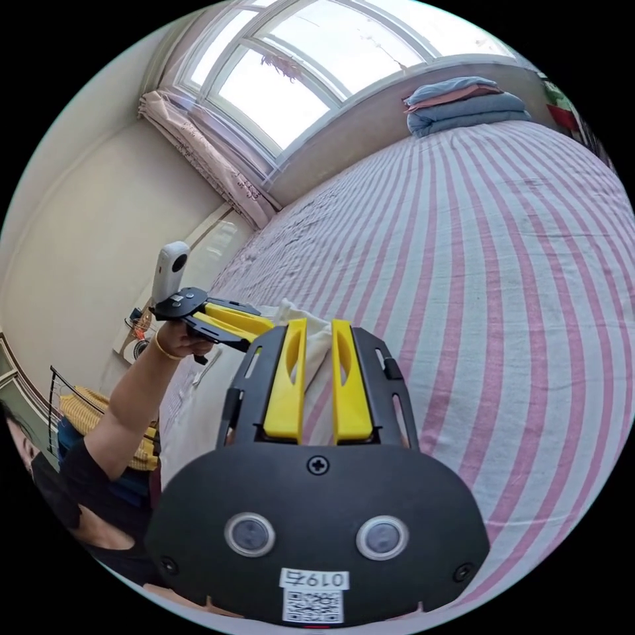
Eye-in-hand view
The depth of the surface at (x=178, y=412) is 0.625 metres.
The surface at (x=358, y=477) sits 0.041 metres from the camera.
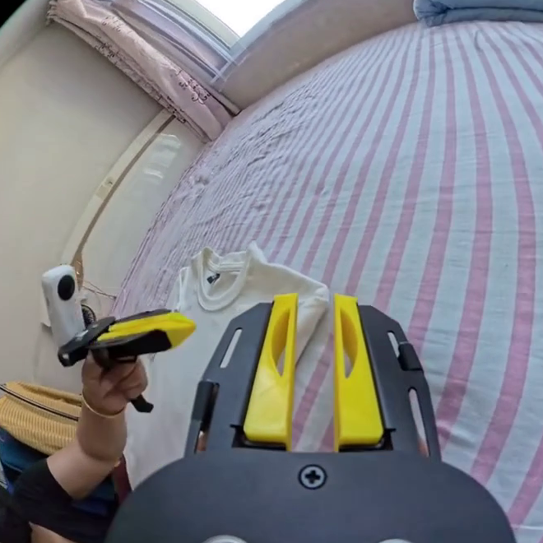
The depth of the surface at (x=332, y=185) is 0.355 metres.
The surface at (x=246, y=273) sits 0.389 metres from the camera.
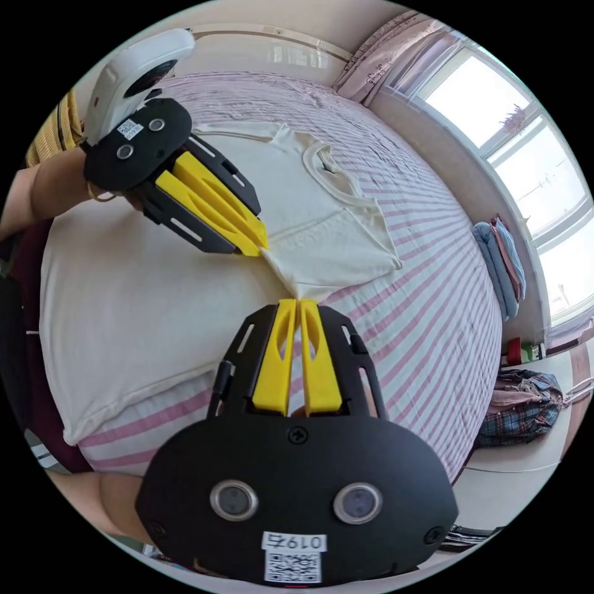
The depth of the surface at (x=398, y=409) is 0.245 metres.
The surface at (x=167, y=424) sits 0.143 metres from the camera.
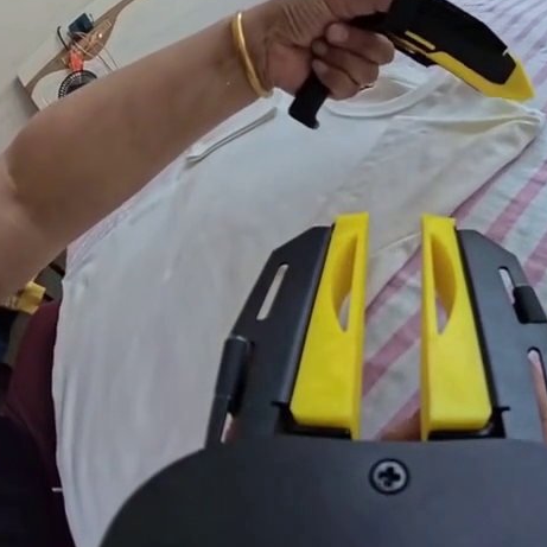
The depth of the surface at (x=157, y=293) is 0.459 metres.
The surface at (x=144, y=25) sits 1.580 metres from the camera.
